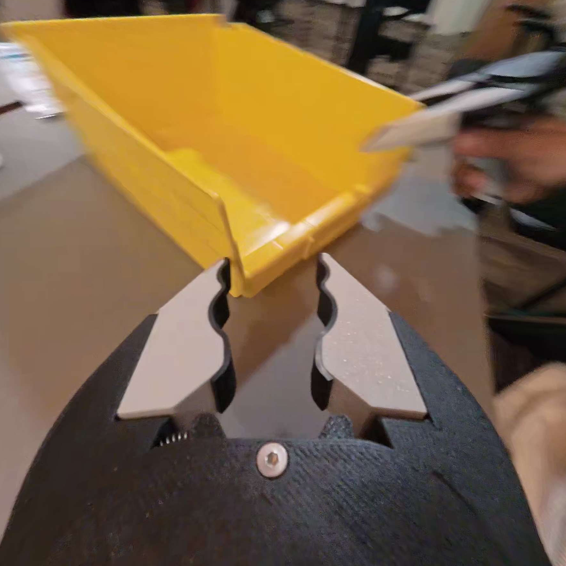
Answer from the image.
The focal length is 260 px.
Measured from the camera, the surface at 523,138 is 0.199 meters away.
From the viewpoint of this photo, the surface at 119,202 is 0.250 meters away.
In terms of distance to the camera, between the surface at 243,29 and the surface at 405,492 the larger belongs to the surface at 243,29.
The segment joining the surface at 89,22 and the surface at 188,372 has a length of 0.335 meters.
